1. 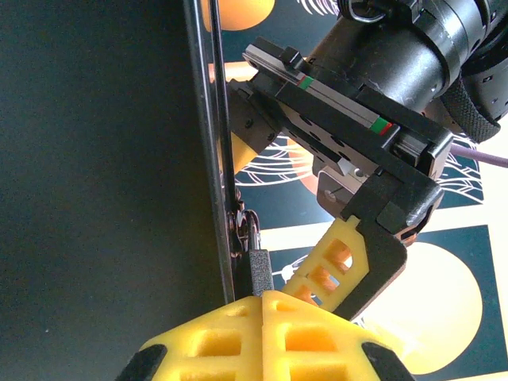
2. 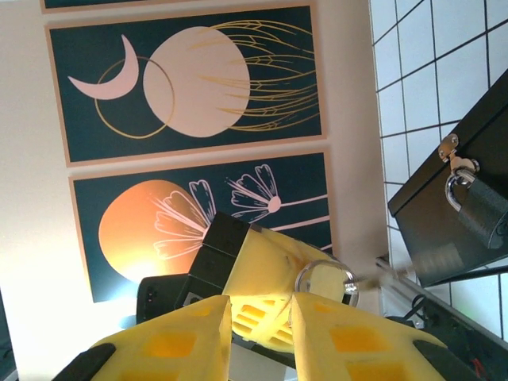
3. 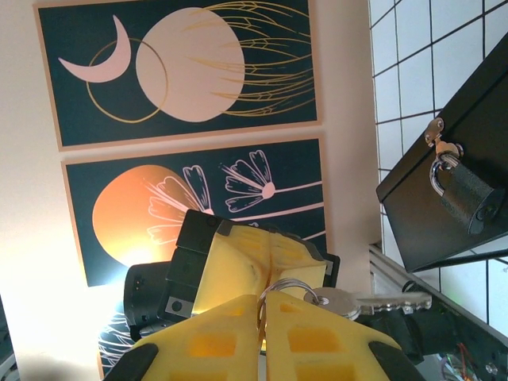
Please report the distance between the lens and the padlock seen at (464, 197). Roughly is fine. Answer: approximately 18 centimetres
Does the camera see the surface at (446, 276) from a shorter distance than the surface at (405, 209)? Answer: no
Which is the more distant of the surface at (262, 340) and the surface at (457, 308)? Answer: the surface at (457, 308)
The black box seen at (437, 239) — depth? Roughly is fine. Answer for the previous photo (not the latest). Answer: approximately 25 centimetres
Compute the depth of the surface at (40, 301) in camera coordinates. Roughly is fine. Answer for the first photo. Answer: approximately 13 centimetres
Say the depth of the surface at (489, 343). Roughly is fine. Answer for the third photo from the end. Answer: approximately 65 centimetres
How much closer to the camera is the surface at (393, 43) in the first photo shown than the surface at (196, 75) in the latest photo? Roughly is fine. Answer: 61 centimetres
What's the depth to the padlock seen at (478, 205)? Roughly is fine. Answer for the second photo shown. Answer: approximately 18 centimetres
